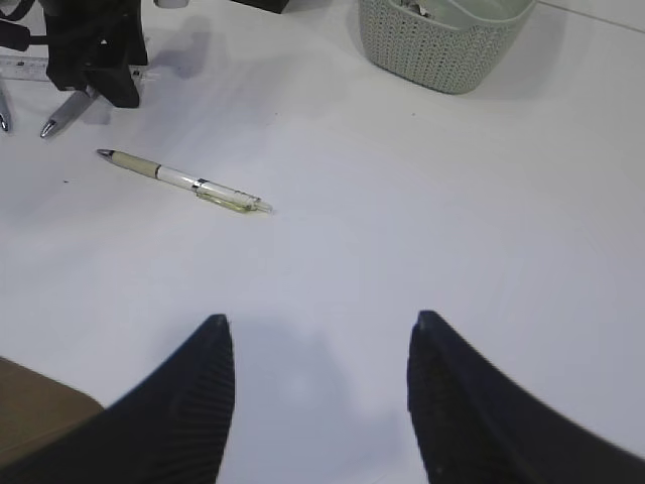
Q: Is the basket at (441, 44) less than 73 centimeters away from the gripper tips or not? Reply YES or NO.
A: YES
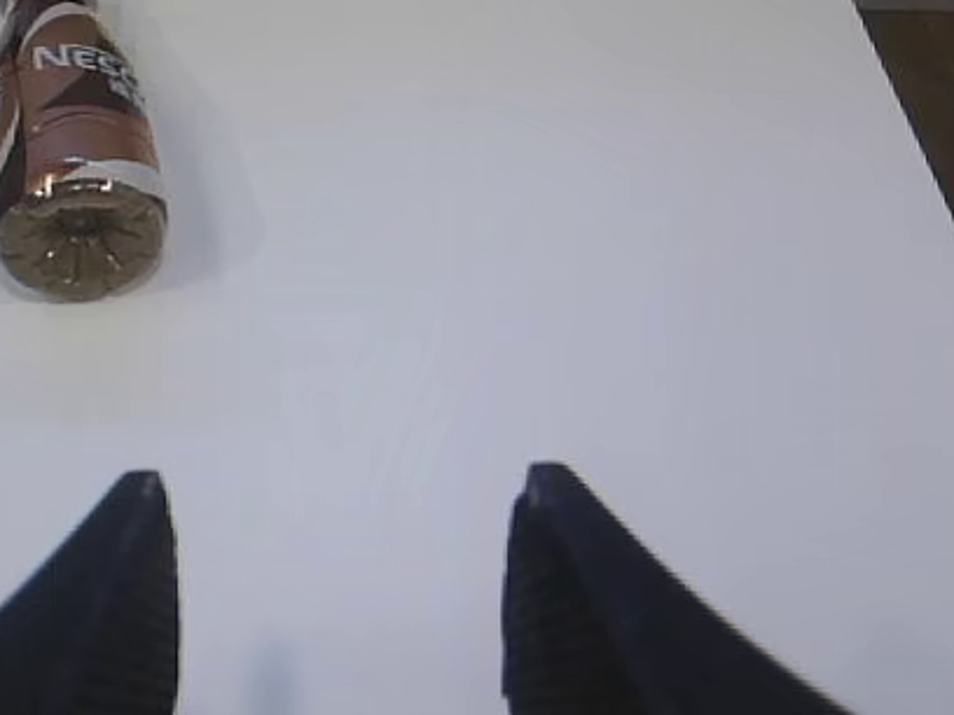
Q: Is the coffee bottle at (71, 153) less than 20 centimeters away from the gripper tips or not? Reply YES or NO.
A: NO
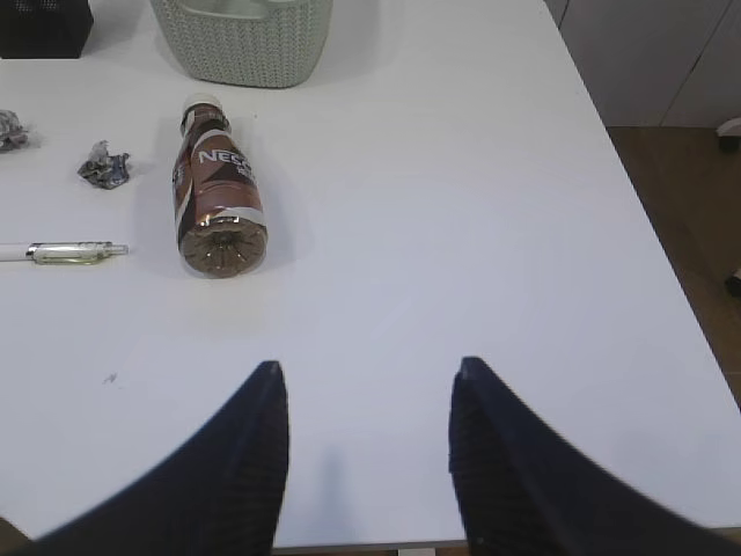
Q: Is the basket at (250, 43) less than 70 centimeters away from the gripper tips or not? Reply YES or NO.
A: YES
